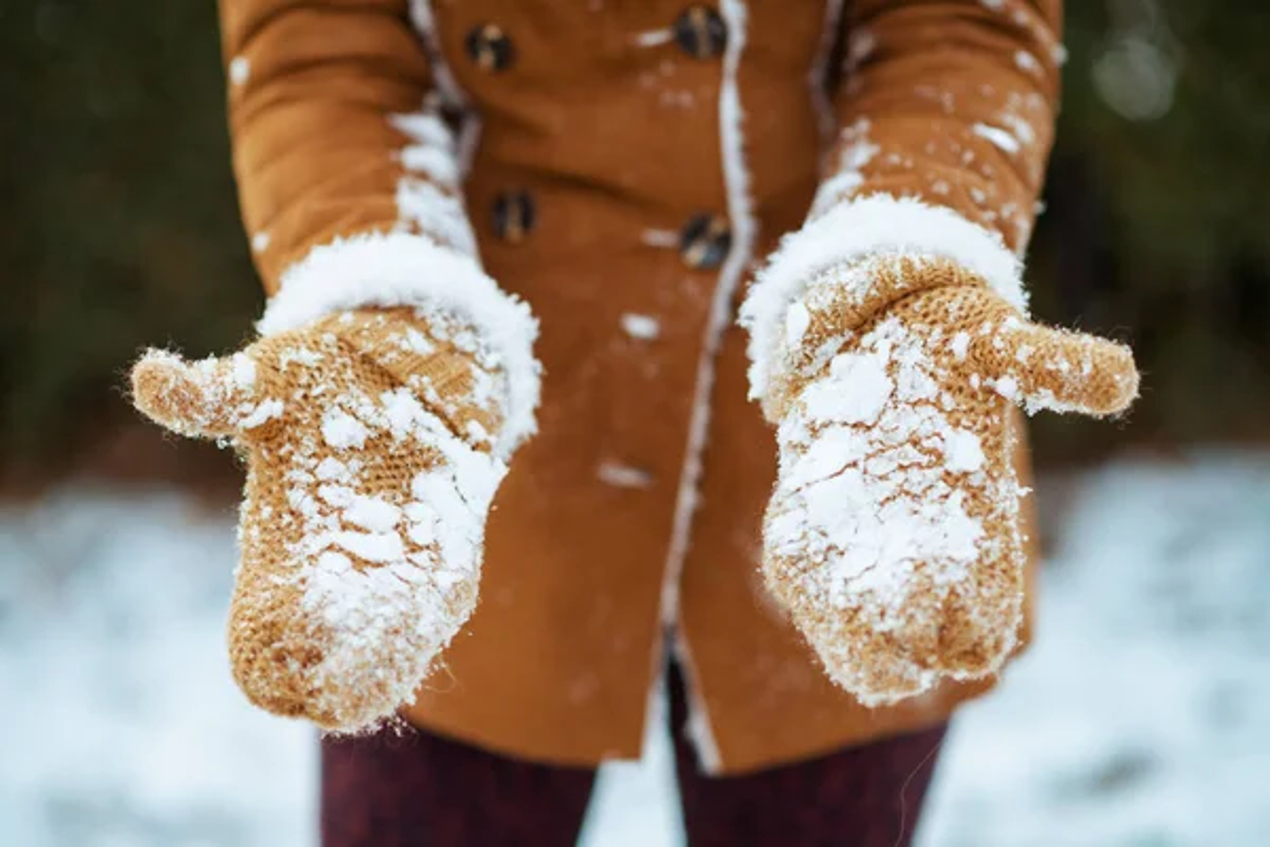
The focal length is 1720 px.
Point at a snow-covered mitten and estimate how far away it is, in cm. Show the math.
Pixel: (913, 464)
Edge pixels: (875, 701), (942, 261)
Span in pixels = √((942 − 875)² + (701 − 261)²) = 445 px
True span ≈ 18.0 cm
Depth = focal length × true span ÷ span in pixels = 1720 × 18.0 ÷ 445 = 69.6 cm
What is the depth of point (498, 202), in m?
0.92
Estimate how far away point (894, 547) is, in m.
0.68
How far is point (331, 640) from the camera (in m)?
0.68
